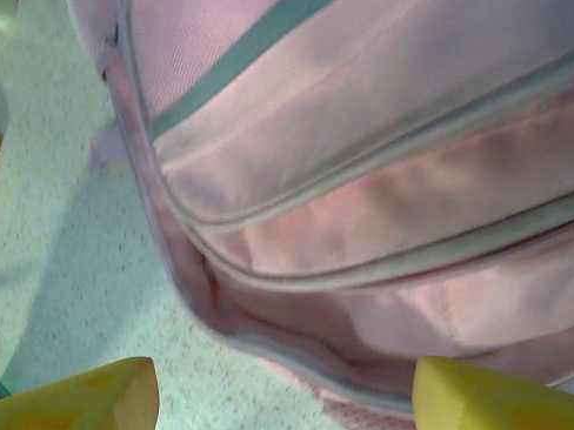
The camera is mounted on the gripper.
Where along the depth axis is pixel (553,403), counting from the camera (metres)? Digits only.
0.071
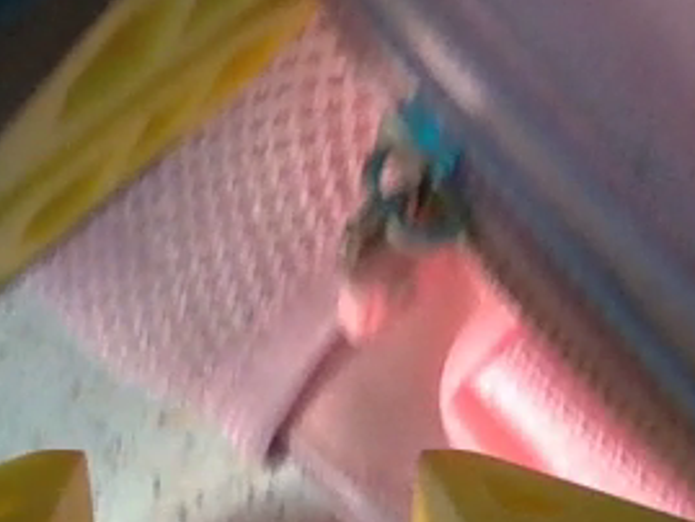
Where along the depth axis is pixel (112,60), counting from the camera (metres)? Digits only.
0.065
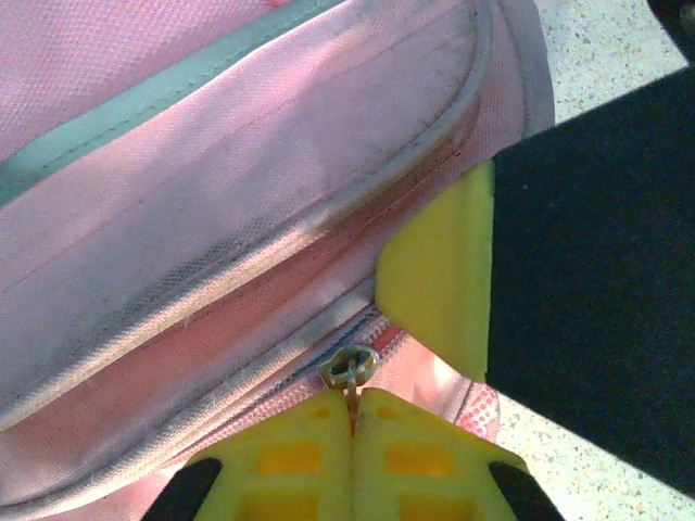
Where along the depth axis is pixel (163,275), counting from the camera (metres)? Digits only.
0.092
